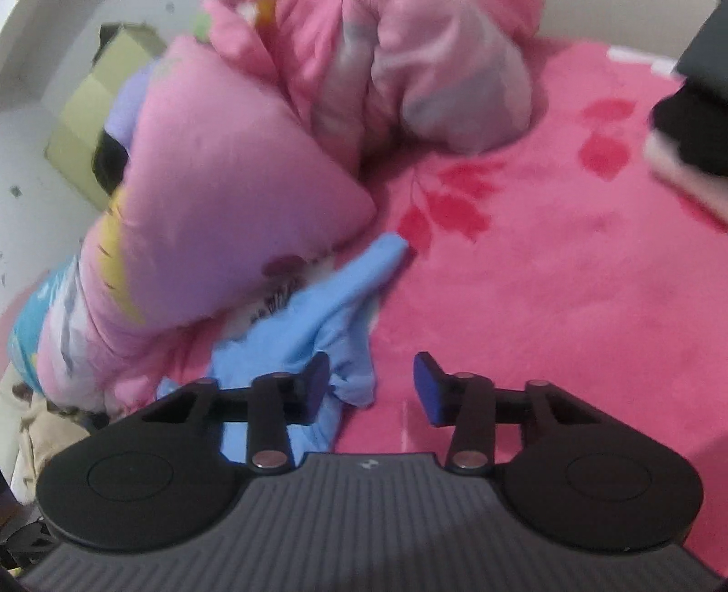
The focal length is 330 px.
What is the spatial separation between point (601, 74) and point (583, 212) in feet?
0.690

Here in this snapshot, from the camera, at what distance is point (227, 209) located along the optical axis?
27.3 centimetres

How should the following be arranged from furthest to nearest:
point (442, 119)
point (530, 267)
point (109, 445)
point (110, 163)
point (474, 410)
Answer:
1. point (110, 163)
2. point (442, 119)
3. point (530, 267)
4. point (474, 410)
5. point (109, 445)

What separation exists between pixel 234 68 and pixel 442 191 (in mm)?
233

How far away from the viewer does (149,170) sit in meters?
0.242

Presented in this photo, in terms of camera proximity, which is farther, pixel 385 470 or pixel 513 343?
pixel 513 343

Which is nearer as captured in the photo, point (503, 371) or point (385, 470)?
point (385, 470)

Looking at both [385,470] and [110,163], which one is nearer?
[385,470]

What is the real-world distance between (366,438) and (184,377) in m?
0.335

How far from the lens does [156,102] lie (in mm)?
248

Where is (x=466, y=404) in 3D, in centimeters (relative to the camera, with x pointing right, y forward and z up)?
(2.5, 7.8, -3.0)

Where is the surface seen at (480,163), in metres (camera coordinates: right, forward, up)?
(0.103, 0.283, 0.107)

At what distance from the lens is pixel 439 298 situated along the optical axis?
22.7cm

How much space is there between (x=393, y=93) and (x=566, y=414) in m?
0.303

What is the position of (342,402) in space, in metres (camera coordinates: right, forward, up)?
(-0.016, 0.211, -0.078)

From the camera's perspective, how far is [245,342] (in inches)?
12.80

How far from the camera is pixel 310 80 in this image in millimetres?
283

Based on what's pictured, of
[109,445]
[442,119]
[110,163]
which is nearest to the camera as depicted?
[109,445]

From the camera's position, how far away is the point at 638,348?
120 millimetres

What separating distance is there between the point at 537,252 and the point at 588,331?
0.219ft

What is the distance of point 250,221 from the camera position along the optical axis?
28.8 centimetres

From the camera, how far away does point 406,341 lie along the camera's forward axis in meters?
0.221
